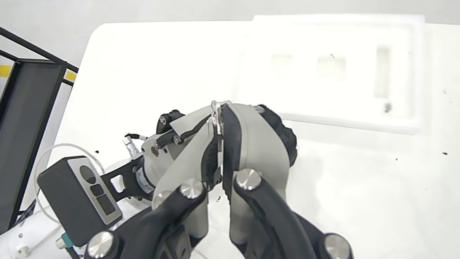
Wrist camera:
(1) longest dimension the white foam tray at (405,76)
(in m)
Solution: around 0.319 m
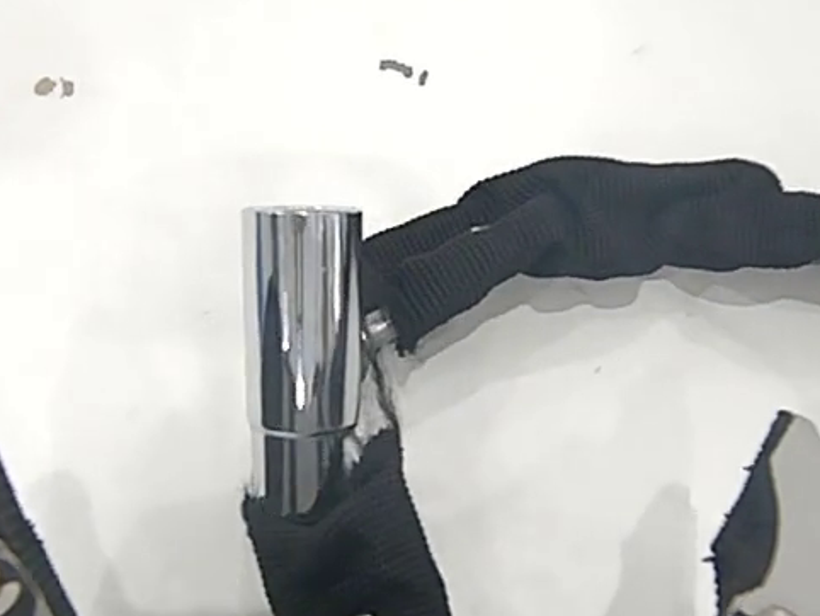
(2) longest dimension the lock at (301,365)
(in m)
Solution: around 0.046 m
